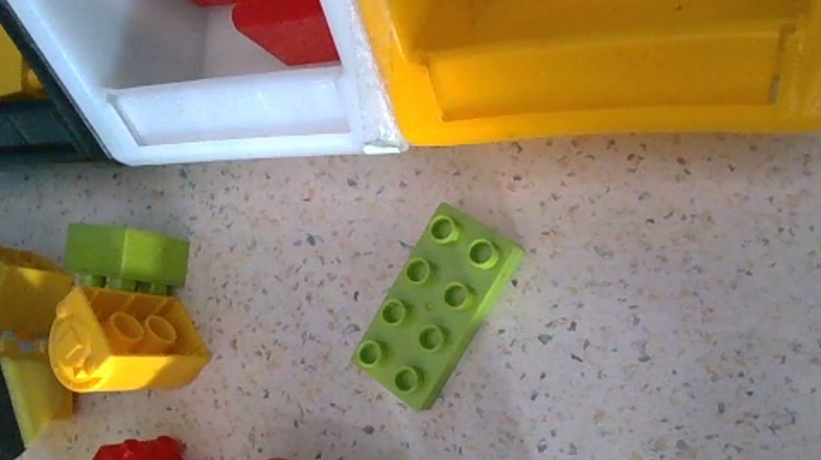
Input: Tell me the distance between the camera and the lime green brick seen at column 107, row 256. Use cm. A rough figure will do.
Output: roughly 25 cm
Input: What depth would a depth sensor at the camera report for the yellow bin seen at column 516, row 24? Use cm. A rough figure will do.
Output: roughly 22 cm
